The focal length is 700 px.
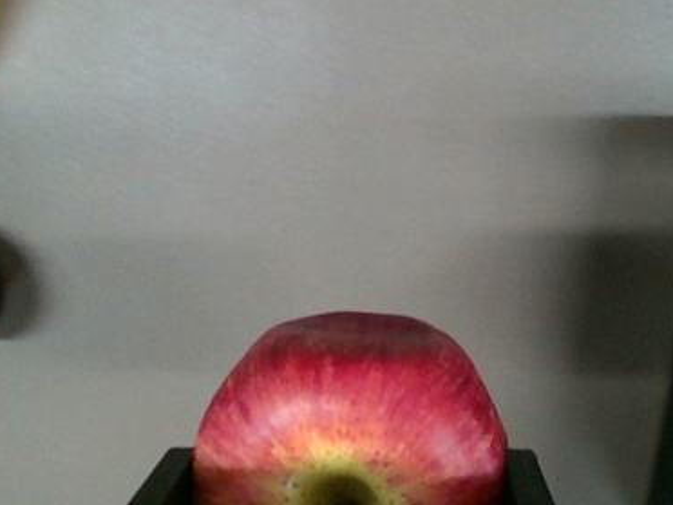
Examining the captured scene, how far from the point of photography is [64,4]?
33.2cm

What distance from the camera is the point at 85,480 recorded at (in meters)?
0.39

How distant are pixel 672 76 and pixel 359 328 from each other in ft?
0.75

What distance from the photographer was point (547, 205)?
1.058ft

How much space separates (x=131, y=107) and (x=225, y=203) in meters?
0.06

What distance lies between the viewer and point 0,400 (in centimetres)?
38.7

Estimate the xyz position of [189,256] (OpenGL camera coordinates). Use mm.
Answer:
(-72, -2, -353)

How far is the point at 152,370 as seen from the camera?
1.217 feet

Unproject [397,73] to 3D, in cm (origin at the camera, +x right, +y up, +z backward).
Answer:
(2.8, 8.2, -31.7)

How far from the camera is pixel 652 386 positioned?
33.7 cm

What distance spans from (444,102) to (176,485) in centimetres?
22.4

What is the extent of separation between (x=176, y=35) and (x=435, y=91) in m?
0.12

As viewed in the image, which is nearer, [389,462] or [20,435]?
[389,462]

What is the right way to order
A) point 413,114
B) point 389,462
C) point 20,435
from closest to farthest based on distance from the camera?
point 389,462
point 413,114
point 20,435

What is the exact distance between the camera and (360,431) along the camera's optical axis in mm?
133

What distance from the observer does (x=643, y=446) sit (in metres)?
0.35

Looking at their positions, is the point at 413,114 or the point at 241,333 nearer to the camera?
the point at 413,114

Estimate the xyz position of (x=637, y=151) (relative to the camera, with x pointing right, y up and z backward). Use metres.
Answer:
(0.139, 0.047, -0.311)

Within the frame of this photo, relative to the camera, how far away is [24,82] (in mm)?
343

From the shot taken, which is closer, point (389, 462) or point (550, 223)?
point (389, 462)

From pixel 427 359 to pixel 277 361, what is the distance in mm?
30

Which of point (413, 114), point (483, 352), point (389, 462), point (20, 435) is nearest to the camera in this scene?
point (389, 462)

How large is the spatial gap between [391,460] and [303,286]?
21.9 cm
